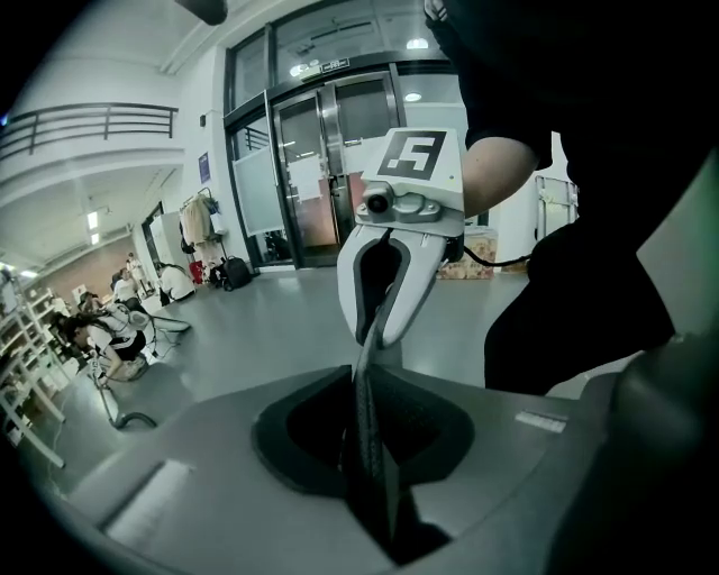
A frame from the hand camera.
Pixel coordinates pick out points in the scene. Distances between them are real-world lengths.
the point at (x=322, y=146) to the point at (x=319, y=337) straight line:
71.7 inches
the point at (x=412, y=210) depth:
5.3 inches
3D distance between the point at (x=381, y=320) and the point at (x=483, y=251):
60.3 inches
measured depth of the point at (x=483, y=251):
48.1 inches
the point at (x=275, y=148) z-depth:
59.6 inches
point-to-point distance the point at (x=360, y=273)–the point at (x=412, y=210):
2.8 inches
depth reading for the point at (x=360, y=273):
6.0 inches
